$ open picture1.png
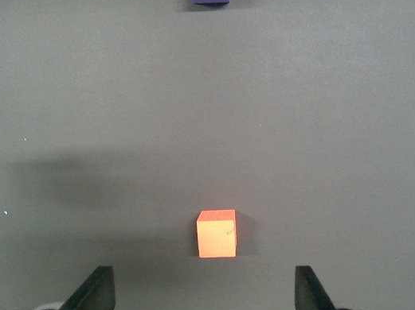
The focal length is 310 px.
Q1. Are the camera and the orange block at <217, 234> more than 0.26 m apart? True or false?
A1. True.

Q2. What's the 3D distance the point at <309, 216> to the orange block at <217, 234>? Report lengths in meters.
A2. 0.170 m.

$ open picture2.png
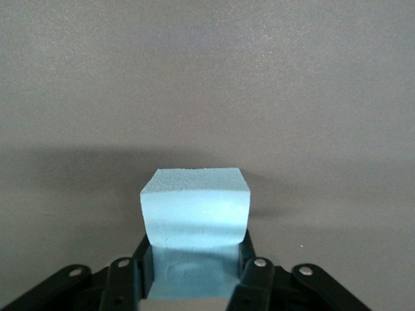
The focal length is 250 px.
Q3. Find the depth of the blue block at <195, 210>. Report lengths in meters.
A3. 0.136 m.

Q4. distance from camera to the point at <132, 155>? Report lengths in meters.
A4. 0.184 m.

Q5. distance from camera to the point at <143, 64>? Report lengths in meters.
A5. 0.173 m.

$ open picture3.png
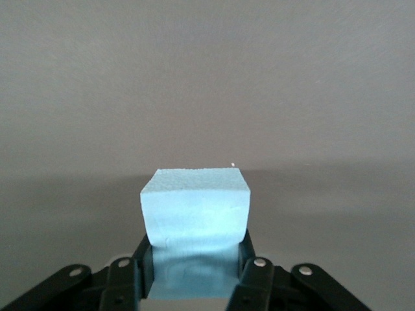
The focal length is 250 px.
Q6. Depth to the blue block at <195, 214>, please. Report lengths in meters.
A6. 0.135 m.

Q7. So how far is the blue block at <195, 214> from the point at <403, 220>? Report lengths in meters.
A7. 0.255 m.

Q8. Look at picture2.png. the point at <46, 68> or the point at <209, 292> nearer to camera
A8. The point at <209, 292>.

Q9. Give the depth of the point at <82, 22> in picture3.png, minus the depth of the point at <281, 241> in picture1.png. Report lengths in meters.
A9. -0.319 m.

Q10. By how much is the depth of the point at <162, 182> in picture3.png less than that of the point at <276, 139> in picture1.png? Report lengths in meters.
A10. 0.377 m.

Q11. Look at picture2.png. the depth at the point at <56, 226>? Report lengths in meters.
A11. 0.193 m.

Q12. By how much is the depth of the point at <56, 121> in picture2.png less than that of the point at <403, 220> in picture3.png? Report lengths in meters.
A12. 0.089 m.

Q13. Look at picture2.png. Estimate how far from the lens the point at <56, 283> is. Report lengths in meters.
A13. 0.102 m.

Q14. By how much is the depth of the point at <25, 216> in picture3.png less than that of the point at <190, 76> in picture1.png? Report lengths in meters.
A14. 0.279 m.

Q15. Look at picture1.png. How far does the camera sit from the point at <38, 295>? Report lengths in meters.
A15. 0.612 m.

